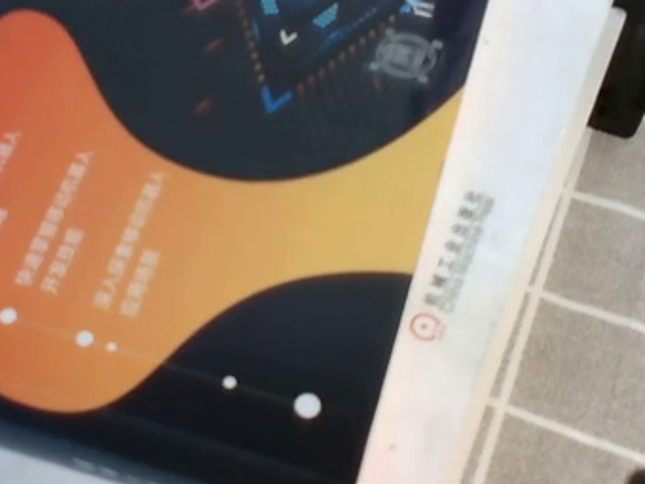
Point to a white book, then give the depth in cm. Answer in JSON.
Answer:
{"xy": [479, 240], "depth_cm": 25.3}

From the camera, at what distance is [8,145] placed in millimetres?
234

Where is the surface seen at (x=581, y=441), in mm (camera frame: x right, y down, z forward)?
(70, 54, 318)

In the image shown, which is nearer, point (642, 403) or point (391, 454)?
point (391, 454)

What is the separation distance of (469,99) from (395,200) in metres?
0.050

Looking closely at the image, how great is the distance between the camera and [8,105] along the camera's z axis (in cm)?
24.0

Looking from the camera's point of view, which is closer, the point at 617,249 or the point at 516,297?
the point at 516,297

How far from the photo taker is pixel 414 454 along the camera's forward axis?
22.4 cm

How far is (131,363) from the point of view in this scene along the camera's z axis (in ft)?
0.692

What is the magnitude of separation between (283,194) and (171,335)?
3.9cm

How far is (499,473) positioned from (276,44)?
0.132 m

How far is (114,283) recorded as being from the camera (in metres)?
0.219

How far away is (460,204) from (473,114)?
2.6 centimetres

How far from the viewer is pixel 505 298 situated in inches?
9.68

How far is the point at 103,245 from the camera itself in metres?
0.223

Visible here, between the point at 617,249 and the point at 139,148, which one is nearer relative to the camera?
the point at 139,148

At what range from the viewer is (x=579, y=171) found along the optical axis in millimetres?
368

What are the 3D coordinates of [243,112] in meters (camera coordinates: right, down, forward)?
(-0.017, -0.027, 0.244)
